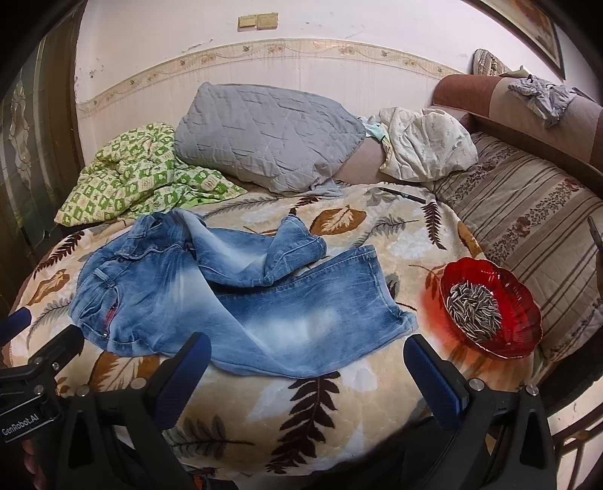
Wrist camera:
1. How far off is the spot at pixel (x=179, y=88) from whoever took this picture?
It's about 0.702m away.
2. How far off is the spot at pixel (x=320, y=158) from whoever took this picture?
It's about 0.591m away.
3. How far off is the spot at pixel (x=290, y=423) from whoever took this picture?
It's about 0.202m away.
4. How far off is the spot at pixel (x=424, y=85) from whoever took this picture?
It's about 0.739m away.
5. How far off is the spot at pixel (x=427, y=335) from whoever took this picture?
It's about 0.278m away.
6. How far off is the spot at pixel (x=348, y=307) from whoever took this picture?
It's about 0.299m away.
